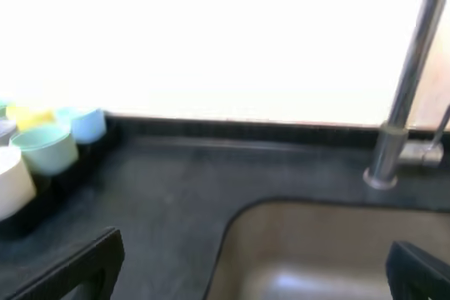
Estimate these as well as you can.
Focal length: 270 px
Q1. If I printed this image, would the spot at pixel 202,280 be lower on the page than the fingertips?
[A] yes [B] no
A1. [A] yes

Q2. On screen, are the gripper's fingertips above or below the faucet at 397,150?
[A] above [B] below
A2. [B] below

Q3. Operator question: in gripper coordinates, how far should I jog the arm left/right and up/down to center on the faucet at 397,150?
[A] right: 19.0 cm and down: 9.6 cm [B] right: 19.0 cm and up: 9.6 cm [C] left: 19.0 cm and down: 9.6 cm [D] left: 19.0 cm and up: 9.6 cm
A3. [A] right: 19.0 cm and down: 9.6 cm

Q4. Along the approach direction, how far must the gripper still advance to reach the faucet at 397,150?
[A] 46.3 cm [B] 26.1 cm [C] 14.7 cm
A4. [B] 26.1 cm

